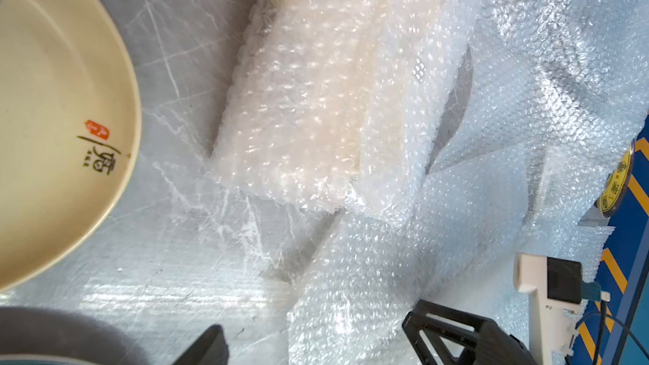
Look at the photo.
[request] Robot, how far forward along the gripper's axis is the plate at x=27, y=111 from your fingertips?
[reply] 2.7 inches
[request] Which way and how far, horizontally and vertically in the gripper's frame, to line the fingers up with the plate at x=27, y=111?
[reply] Left by 5.5 inches; up by 1.8 inches
